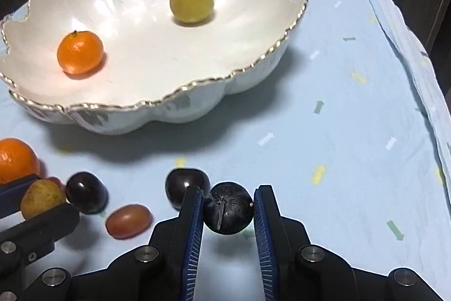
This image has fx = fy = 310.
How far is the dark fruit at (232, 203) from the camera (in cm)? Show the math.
Physical span: about 2.2 cm
Edge pixels: (214, 232), (242, 187)
Span in the image = sqrt((242 - 214)^2 + (232 - 187)^2) = 53 px
Distance = focal length * physical span / span in the image = 310 * 2.2 / 53 = 12.9 cm
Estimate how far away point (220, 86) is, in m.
0.179
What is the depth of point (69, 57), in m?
0.253
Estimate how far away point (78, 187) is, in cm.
17.6
